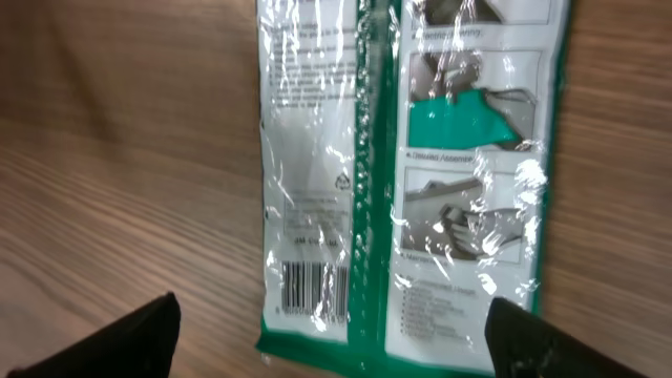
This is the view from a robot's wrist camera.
Query: From the wrist cam's point of view, where is the packet at pixel [412, 84] relative to the gripper's aim, horizontally and vertically? (in centimeters)
Result: To line the gripper up with the packet at pixel [412, 84], it should move 4cm right and 5cm up.
Query: what is distance of the packet at pixel [412, 84] to the camera
(in centimeters)
Result: The packet at pixel [412, 84] appears at a camera distance of 15cm.
